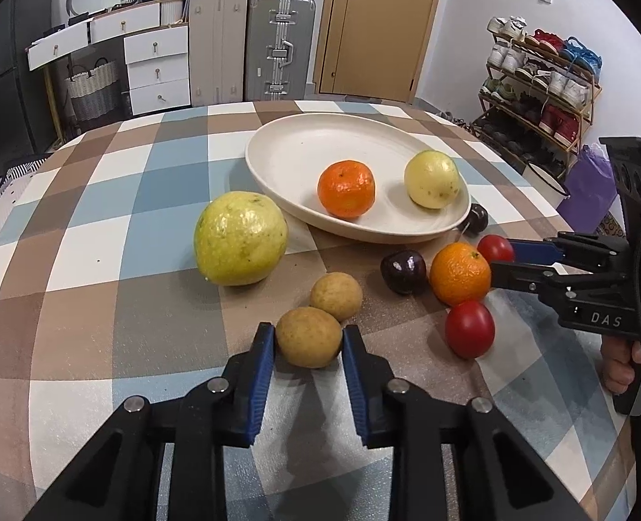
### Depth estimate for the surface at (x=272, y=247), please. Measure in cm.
Approximately 13.4 cm.

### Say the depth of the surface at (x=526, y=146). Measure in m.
Looks like 1.155 m.

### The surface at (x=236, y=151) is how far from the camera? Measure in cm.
25.7 cm from the camera.

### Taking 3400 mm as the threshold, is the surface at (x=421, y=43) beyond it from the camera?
No

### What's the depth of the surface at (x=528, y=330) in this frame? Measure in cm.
I'd estimate 16.3 cm.

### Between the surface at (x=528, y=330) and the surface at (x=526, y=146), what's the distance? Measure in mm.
About 1564 mm, straight-line.

